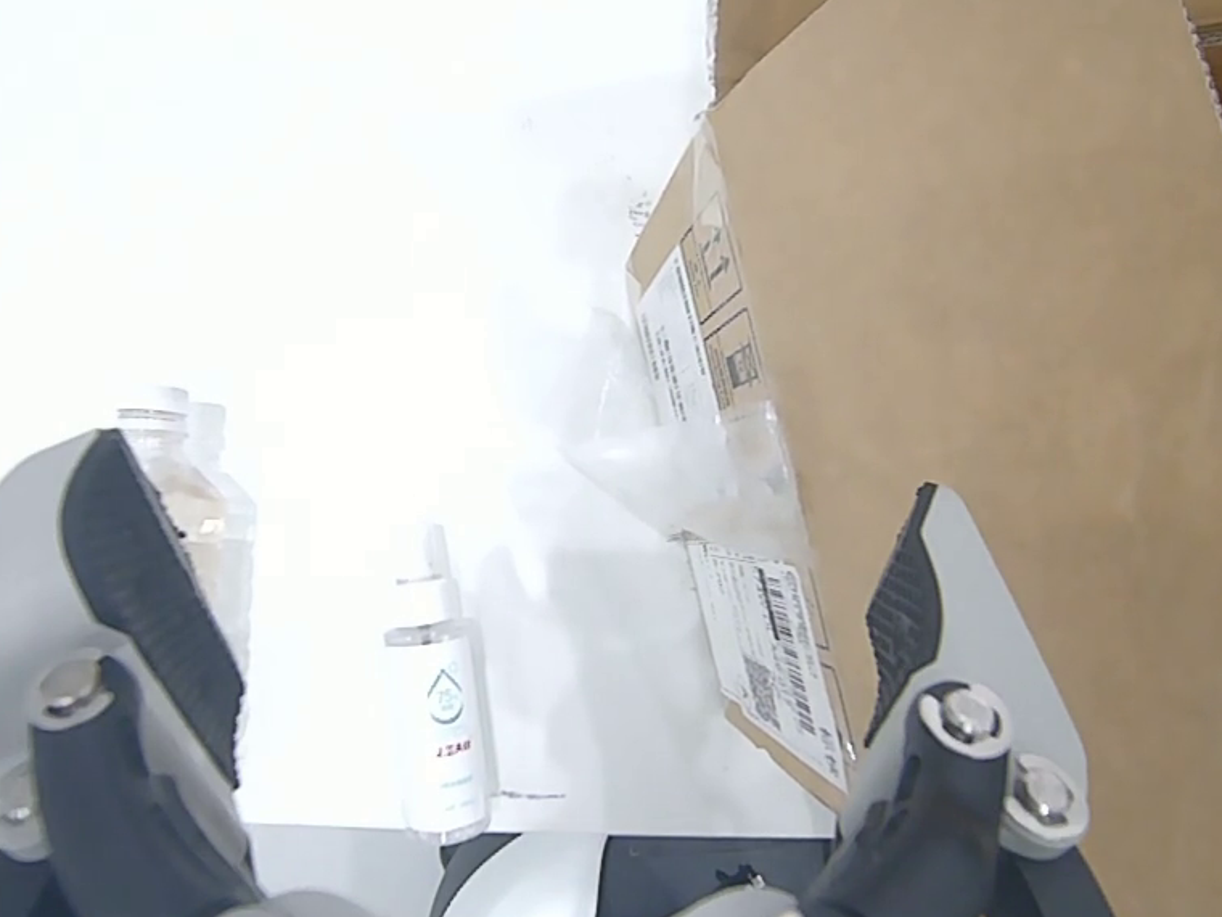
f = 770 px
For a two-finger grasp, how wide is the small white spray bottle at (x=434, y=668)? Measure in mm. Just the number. 42
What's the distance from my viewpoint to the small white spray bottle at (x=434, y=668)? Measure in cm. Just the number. 33.6
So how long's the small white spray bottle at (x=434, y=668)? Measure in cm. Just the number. 13.5
